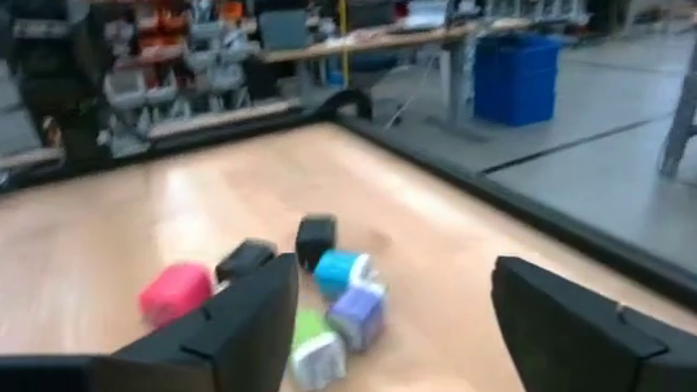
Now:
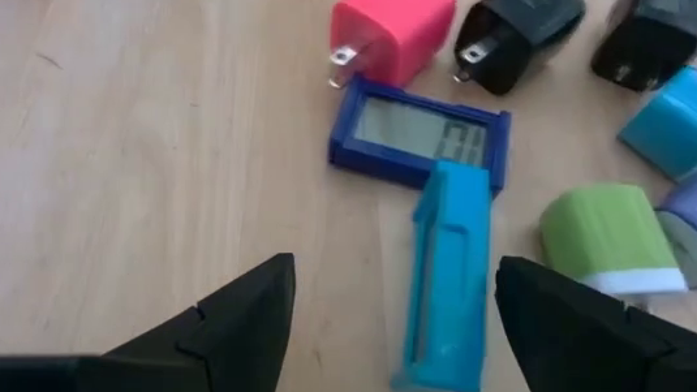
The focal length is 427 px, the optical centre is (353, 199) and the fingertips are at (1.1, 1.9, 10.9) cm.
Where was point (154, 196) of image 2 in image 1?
out of view
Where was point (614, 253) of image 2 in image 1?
[301, 335]
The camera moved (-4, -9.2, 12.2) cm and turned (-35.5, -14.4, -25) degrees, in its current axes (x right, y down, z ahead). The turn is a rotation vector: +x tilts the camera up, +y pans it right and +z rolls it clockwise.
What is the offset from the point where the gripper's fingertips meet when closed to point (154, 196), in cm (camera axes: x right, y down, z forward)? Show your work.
Match in image 1: out of view, so can't triangulate
Depth ≈ 14.8 cm
Right of the camera = (x - centre x) × depth / focal length = (154 - 353) × 14.8 / 427 = -6.9 cm
Down from the camera = (y - centre y) × depth / focal length = (196 - 199) × 14.8 / 427 = -0.1 cm
Offset = (right, down, depth) - fingertips = (-6.9, -0.1, 14.8) - (1.1, 1.9, 10.9) = (-8.0, -2.0, 3.9) cm
Between the fingers? no
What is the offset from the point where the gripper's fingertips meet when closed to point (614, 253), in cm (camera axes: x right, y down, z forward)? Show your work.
Match in image 1: (301, 335)
Lens distortion: small
Without the rotation = (301, 335) rotated by (35.5, 14.4, 25) degrees = (415, 58)
Shift in x = 415 - 614 = -199 px
Pixels from centre = 415 - 353 = 62 px
Depth = (focal length × move right - pixels from centre × move ahead) / shift = (427 × (-4) - 62 × 12.2) / (-199) = (-1708 - 756.4) / (-199) = -2464.4 / (-199) = 12.4 cm
Right of the camera = (x - centre x) × depth / focal length = (614 - 353) × 12.4 / 427 = 7.6 cm
Down from the camera = (y - centre y) × depth / focal length = (253 - 199) × 12.4 / 427 = 1.6 cm
Offset = (right, down, depth) - fingertips = (7.6, 1.6, 12.4) - (1.1, 1.9, 10.9) = (6.5, -0.3, 1.5) cm
Between the fingers? no
